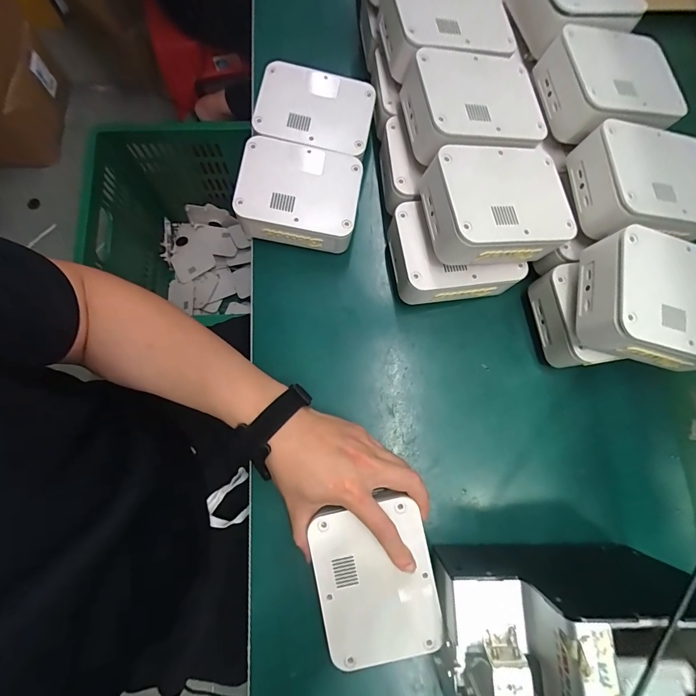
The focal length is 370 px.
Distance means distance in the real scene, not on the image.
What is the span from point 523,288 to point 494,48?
0.795ft

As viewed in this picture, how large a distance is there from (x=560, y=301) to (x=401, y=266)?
0.156 meters

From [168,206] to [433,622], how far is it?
3.767 ft

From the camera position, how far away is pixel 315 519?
0.313m

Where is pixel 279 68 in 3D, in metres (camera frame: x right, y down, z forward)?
(-0.076, -0.314, 0.412)

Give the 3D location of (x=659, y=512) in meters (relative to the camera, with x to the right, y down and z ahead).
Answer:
(0.304, 0.161, 0.358)

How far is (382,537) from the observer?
0.963ft

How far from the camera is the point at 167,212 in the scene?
1.069 meters

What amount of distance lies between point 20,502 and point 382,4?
1.741 ft

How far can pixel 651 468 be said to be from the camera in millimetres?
374

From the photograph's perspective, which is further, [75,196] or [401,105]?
[75,196]

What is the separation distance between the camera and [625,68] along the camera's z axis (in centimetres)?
34.6

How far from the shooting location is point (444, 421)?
0.388m

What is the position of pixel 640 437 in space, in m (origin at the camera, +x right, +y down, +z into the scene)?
(0.306, 0.094, 0.384)

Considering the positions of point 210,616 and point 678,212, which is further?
point 210,616

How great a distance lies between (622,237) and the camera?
0.972 feet

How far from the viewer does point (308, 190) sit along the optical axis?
0.400 m

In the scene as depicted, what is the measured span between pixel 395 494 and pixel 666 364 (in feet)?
0.865

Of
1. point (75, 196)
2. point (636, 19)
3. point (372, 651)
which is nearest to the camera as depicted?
point (372, 651)

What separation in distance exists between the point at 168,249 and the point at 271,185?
0.854 m

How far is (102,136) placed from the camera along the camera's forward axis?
795mm

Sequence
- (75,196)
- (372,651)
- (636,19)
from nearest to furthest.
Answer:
(372,651), (636,19), (75,196)

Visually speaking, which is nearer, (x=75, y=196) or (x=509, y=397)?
(x=509, y=397)
